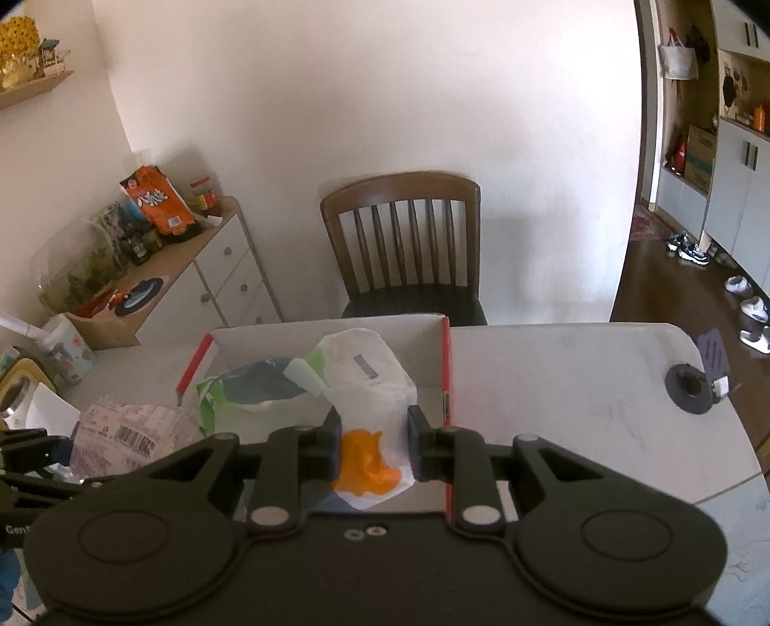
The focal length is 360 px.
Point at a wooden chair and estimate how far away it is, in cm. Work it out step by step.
Pixel: (404, 241)
Edges: (334, 253), (480, 246)
Span in pixels = sqrt((480 - 334)**2 + (253 - 246)**2) = 146 px
Real span ~ 43.3 cm
Distance from the camera = focal length * real span / span in pixels = 360 * 43.3 / 146 = 106.8 cm
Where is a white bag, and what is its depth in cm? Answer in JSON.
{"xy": [370, 384], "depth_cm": 13.4}
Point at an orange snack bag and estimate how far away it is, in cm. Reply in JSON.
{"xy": [159, 204], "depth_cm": 82.2}
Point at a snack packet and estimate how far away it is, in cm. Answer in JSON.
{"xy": [120, 433], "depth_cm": 17.0}
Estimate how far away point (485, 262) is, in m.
1.129
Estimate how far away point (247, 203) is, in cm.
104.9
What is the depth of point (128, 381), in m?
0.526
